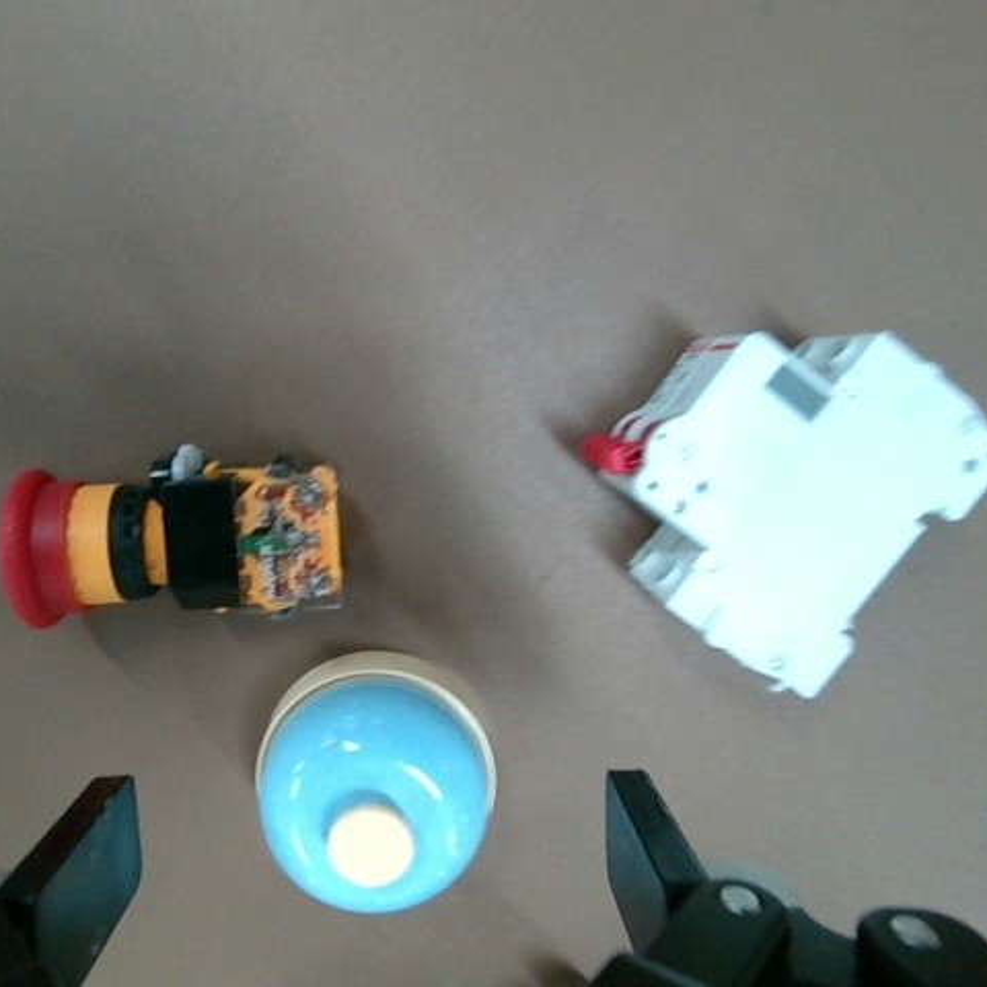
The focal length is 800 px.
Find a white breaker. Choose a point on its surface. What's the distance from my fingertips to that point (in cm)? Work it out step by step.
Where the fingertips would meet: pixel (371, 786), depth ≈ 16.4 cm
White breaker: pixel (792, 471), depth ≈ 17.7 cm
Forward = object depth - fingertip depth = 17.7 - 16.4 = 1.3 cm
Right of the fingertips ≈ 9.3 cm
Down from the fingertips ≈ -6.5 cm
Distance = sqrt(forward^2 + right^2 + down^2) = sqrt(1.3^2 + 9.3^2 + (-6.5)^2) = 11.4 cm
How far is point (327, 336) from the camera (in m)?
0.204
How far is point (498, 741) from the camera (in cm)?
22.2
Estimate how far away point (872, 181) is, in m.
0.201
